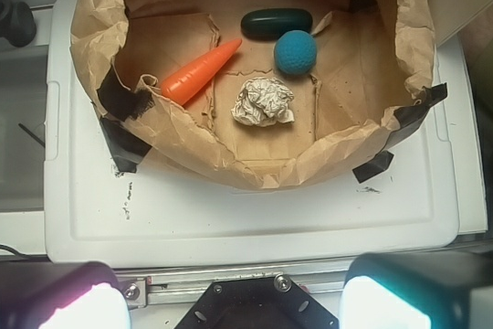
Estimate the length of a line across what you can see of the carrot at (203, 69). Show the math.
Physical span ≈ 2.3 cm
Endpoints: (195, 59), (212, 79)
Apparent span = √((212 − 195)² + (79 − 59)²) = 26 px
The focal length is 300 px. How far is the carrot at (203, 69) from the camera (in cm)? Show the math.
Distance = focal length × physical span ÷ apparent span = 300 × 2.3 ÷ 26 = 26.5 cm
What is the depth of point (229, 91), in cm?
29.4
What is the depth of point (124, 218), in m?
0.282
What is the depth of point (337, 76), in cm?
29.4
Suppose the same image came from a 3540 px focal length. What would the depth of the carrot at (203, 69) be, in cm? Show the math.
Distance = focal length × physical span ÷ apparent span = 3540 × 2.3 ÷ 26 = 313.2 cm
